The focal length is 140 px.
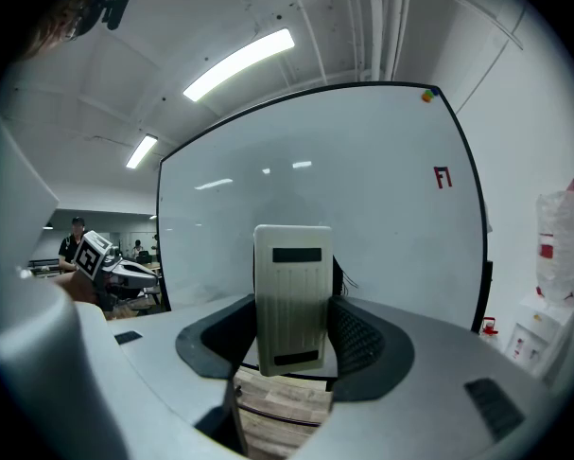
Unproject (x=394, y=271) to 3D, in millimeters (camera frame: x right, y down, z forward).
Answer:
(258, 100, 286)

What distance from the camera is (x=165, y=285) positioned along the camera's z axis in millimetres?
537

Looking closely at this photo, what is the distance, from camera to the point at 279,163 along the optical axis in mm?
371

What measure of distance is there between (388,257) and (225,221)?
459 mm

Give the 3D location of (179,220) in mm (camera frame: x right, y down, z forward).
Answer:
(-430, -38, 491)

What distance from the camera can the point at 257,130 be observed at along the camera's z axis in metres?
0.39

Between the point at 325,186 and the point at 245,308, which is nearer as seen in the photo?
the point at 245,308

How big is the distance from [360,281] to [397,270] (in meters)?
0.10

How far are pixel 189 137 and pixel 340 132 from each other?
3.80 meters

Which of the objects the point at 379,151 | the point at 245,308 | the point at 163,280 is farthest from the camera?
the point at 163,280

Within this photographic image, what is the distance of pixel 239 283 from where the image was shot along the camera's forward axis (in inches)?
16.16

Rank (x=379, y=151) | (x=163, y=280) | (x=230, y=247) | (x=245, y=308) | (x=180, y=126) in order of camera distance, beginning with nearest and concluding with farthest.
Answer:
(x=245, y=308)
(x=379, y=151)
(x=230, y=247)
(x=163, y=280)
(x=180, y=126)

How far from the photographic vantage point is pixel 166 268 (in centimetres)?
52.5

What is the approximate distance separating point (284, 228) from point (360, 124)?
1.333 ft

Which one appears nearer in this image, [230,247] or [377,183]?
[377,183]

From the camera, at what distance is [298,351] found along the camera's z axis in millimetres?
87

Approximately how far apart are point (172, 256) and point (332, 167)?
0.68m

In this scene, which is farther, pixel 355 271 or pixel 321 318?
pixel 355 271

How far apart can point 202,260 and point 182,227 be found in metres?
0.16

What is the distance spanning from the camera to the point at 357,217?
31.5 centimetres

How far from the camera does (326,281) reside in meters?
0.10

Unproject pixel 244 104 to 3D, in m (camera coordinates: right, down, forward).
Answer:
(-0.775, -2.250, 2.012)

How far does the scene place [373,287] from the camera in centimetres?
30.2
